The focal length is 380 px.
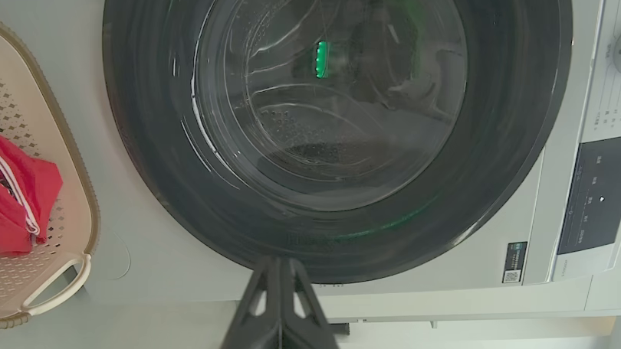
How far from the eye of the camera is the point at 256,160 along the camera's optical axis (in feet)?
1.58

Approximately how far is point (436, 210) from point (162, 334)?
0.73 m

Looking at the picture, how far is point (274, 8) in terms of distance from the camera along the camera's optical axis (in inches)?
17.92

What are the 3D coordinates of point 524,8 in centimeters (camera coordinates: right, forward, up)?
(19.6, 37.4, 15.1)

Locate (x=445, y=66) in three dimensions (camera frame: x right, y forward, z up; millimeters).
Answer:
(148, 443, 118)

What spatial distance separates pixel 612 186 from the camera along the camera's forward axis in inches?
18.04

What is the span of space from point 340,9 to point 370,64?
0.07 metres

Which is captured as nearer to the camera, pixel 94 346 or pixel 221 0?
pixel 221 0

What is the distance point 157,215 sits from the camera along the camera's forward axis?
1.614ft

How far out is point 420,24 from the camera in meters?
0.44

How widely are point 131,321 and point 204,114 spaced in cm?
52.5

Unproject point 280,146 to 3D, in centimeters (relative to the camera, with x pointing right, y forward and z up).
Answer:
(-3.7, 48.8, 3.4)

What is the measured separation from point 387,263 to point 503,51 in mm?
258

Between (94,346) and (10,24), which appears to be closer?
(10,24)

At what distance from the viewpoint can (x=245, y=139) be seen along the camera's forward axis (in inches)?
18.71

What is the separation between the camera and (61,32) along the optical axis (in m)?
0.42

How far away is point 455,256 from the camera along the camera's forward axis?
1.645ft

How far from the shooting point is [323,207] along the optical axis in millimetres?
485

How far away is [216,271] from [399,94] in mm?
336

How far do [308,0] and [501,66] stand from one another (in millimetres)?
220
